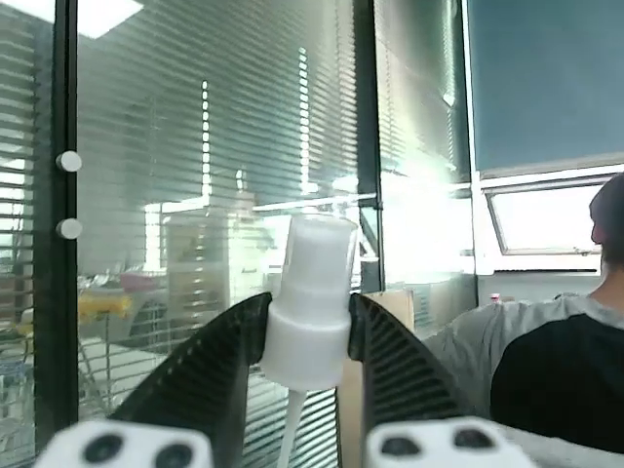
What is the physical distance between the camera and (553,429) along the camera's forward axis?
1.917ft

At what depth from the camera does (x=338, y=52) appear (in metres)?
1.15

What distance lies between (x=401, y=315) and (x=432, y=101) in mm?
753

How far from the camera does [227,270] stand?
872mm

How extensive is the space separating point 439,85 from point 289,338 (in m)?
1.61

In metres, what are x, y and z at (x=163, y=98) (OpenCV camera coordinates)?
(-0.278, -0.237, 0.772)

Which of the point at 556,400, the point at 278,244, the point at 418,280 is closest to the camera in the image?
the point at 556,400

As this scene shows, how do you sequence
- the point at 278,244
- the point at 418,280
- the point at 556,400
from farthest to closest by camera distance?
the point at 418,280
the point at 278,244
the point at 556,400

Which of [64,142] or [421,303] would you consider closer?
[64,142]

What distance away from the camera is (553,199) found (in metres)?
1.73

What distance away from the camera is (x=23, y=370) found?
0.61 m

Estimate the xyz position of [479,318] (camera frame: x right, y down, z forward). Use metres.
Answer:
(0.264, 0.141, 0.741)

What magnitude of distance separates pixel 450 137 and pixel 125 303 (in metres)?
1.29

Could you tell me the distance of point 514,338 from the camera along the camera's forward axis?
66.9cm

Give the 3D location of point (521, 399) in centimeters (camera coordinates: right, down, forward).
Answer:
(28.2, 23.4, 62.6)

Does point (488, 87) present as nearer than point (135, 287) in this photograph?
No

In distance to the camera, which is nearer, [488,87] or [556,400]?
[556,400]

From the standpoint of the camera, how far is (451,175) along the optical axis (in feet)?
5.33

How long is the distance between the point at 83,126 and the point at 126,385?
0.41 metres

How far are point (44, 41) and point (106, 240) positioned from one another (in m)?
0.30

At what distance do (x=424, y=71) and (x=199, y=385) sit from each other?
5.129 ft

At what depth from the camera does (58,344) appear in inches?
25.01

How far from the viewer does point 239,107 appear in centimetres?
90.1
